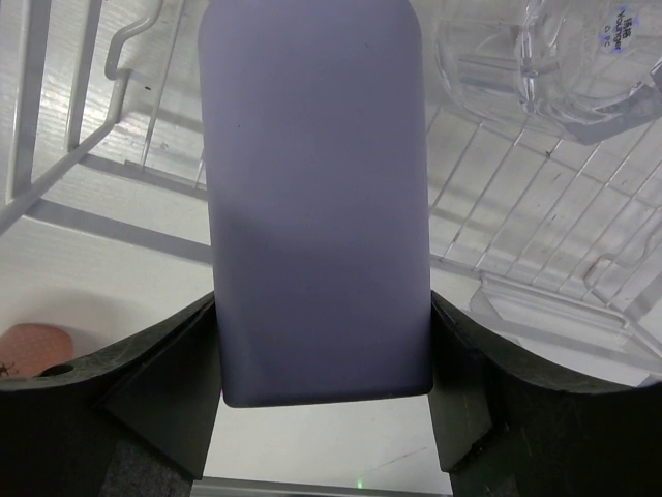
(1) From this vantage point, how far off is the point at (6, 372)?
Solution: 23.9 centimetres
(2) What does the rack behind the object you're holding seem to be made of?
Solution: White-coated metal wire
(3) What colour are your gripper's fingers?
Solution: Black
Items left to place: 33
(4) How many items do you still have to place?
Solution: 33 items
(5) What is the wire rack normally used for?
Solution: Holding and draining dishes
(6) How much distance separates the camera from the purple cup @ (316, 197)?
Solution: 10.3 centimetres
